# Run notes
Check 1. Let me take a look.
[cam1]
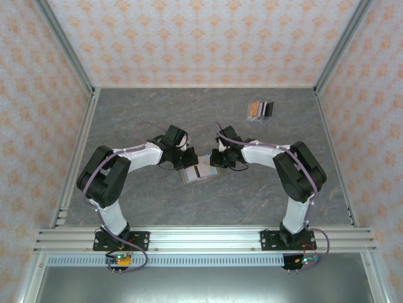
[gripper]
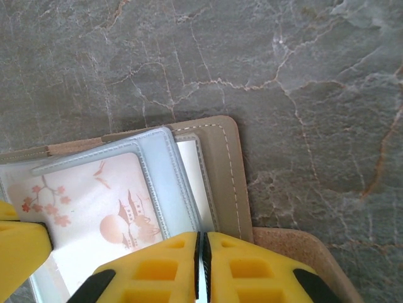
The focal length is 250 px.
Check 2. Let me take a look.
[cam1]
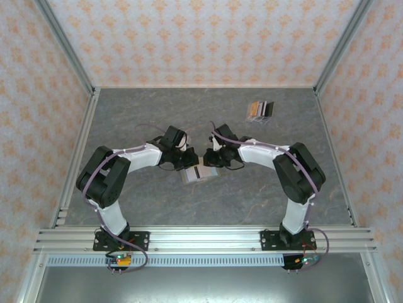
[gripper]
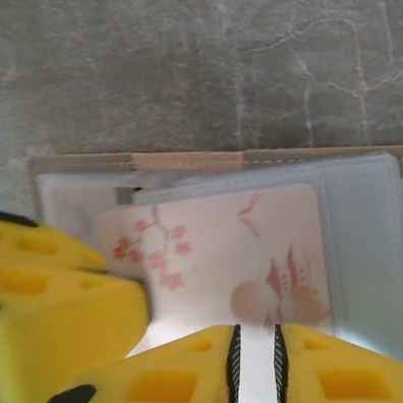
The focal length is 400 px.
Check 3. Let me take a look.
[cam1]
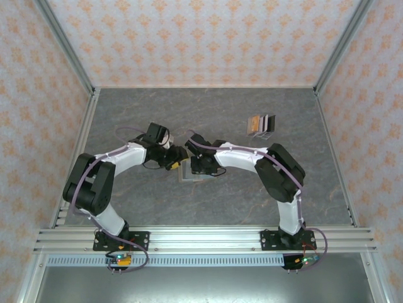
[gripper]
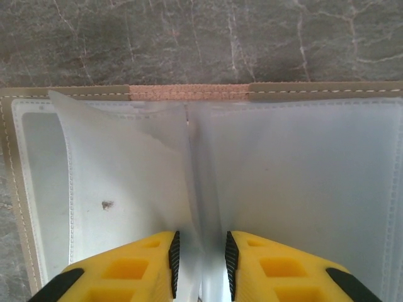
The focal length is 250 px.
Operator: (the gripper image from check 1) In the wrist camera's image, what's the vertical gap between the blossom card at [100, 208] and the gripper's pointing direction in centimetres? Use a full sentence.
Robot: The end-effector-frame vertical offset from the gripper line to the blossom card at [100, 208] comes out to 0.6 cm up.
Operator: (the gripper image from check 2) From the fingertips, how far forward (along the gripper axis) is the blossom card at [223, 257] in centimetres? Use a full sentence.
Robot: Depth-wise, along the approach, the blossom card at [223, 257] lies in front of the fingers by 1.4 cm.
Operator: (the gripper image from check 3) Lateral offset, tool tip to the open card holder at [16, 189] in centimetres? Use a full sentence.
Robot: Compared with the fingertips, the open card holder at [16, 189] sits off to the side by 9.1 cm left.
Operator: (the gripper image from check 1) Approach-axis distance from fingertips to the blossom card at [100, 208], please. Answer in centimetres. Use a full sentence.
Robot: The approach depth from the fingertips to the blossom card at [100, 208] is about 1.2 cm.
